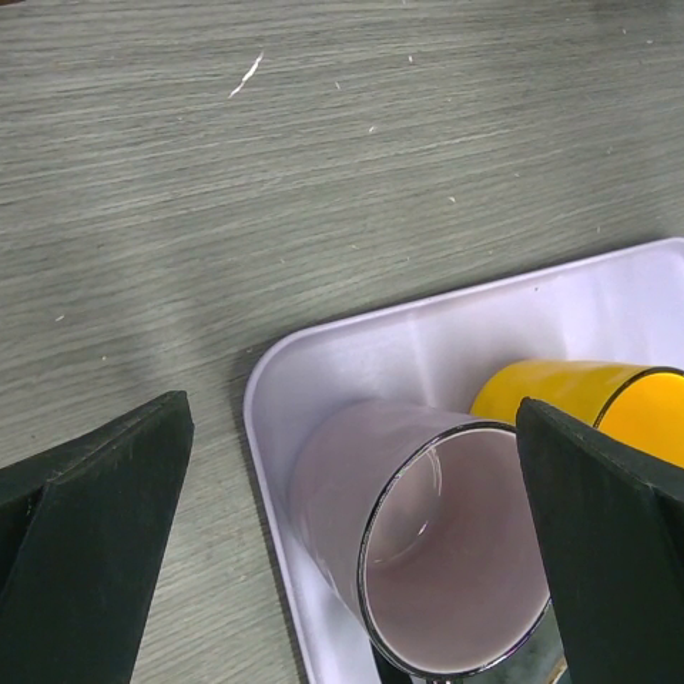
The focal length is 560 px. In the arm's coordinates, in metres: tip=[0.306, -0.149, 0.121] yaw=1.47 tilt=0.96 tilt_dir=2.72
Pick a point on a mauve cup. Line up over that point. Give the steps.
Mauve cup: pixel (453, 563)
Going straight down, the gripper lands at: (260, 386)
Error right in the picture ≈ 0.080 m
Error up in the picture ≈ -0.077 m
Picture right, in the arm's axes = (cos(yaw), sin(yaw)) = (cos(1.47), sin(1.47)) = (0.101, 0.995)
Picture up, in the arm's axes = (-sin(yaw), cos(yaw)) = (-0.995, 0.101)
Move = error right × picture right + error up × picture up = 0.080 × (0.101, 0.995) + (-0.077) × (-0.995, 0.101) = (0.085, 0.072) m
Goal = tip + move = (0.306, -0.149) + (0.085, 0.072) = (0.391, -0.077) m
Length of the move = √(0.085² + 0.072²) = 0.111 m
Lined up to begin with (within 0.02 m)? 0.111 ≥ 0.02, so no
